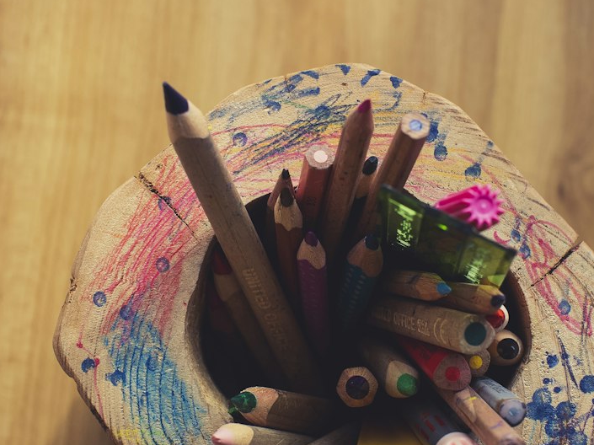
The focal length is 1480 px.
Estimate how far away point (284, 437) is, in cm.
37.7
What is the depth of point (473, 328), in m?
0.351
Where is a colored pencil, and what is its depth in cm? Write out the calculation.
Pixel: (239, 238)
Opposite edges: (166, 83), (307, 389)
Span in pixels = √((307 − 166)² + (389 − 83)²) = 337 px
Physical span ≈ 8.5 cm
Distance = focal length × physical span ÷ span in pixels = 1480 × 8.5 ÷ 337 = 37.3 cm
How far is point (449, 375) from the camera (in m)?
0.359
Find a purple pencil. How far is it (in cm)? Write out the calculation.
Pixel: (313, 292)
Opposite edges: (309, 231), (318, 356)
Span in pixels = √((318 − 309)² + (356 − 231)²) = 125 px
Physical span ≈ 3.3 cm
Distance = focal length × physical span ÷ span in pixels = 1480 × 3.3 ÷ 125 = 39.1 cm
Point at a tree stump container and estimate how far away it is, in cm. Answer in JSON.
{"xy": [181, 398], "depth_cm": 39.1}
